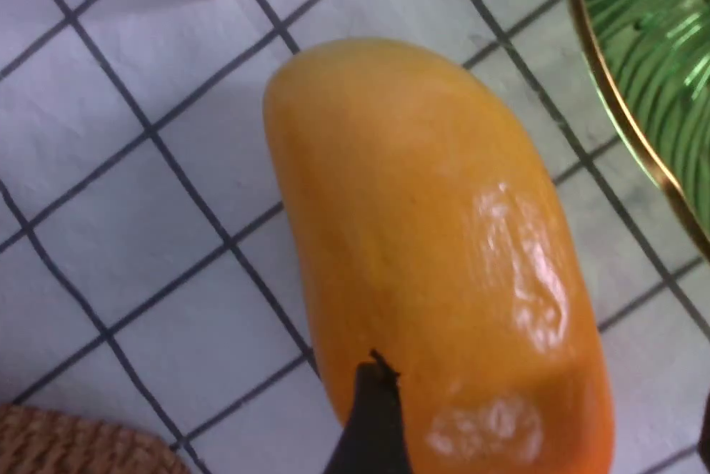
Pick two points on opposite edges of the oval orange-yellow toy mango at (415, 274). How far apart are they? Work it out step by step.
Actual size ≈ 5.7 cm
Opposite edges: (303, 289), (575, 255)
Apparent size = sqrt((575 - 303)^2 + (289 - 255)^2) = 274 px
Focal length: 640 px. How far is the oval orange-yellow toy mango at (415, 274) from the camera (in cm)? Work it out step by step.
Distance = focal length * actual size / apparent size = 640 * 5.7 / 274 = 13.3 cm
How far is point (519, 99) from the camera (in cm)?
18.3
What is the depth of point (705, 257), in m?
0.18
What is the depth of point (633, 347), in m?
0.18
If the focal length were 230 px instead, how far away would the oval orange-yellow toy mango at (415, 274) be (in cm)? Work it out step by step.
Distance = focal length * actual size / apparent size = 230 * 5.7 / 274 = 4.8 cm
